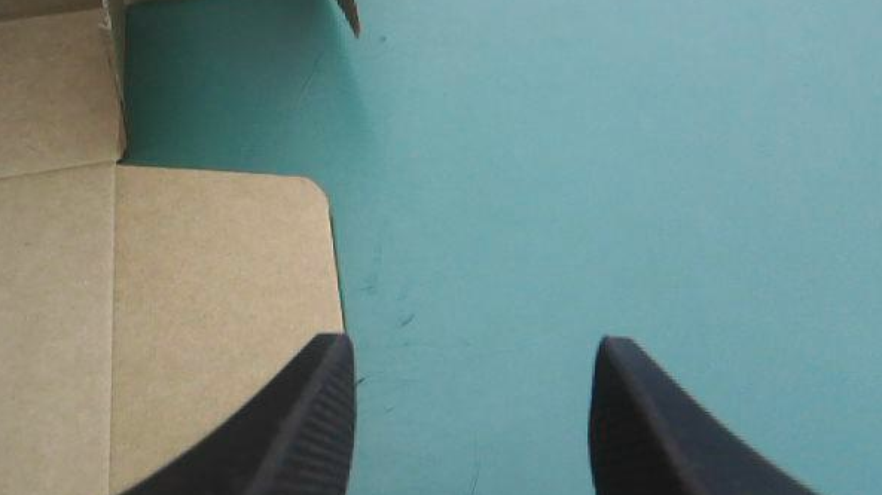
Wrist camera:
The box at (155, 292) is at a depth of 321 mm.
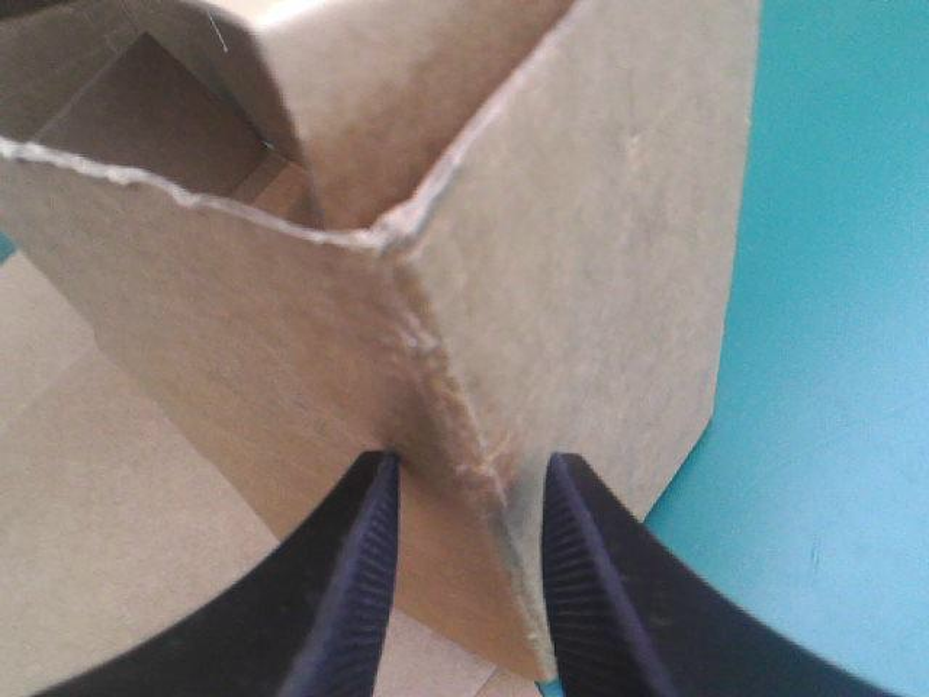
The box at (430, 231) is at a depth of 79 mm.
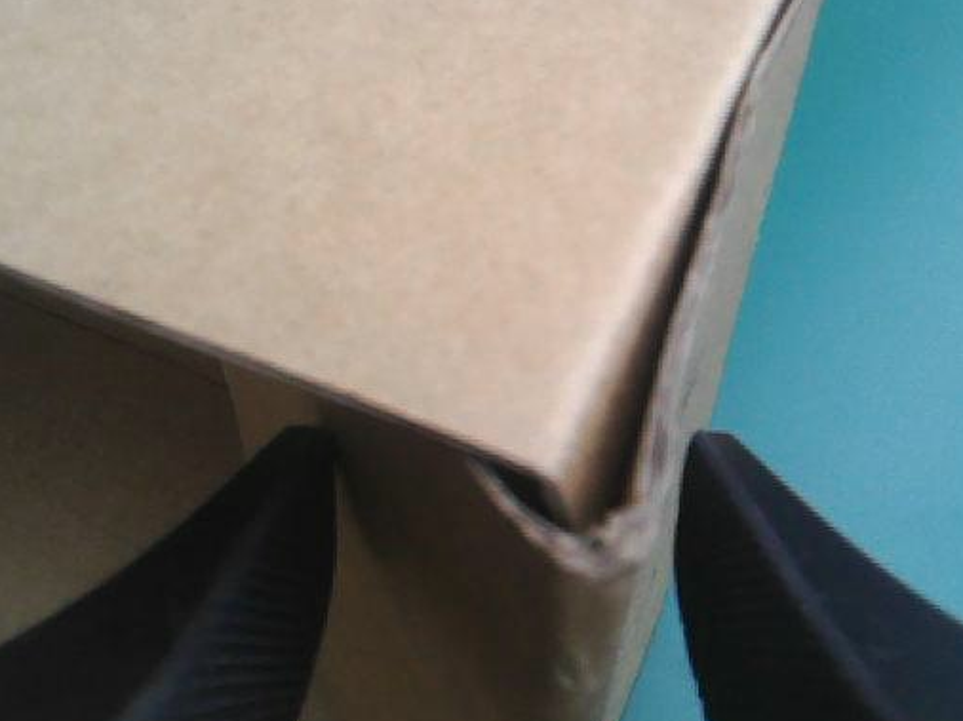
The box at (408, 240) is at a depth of 99 mm.
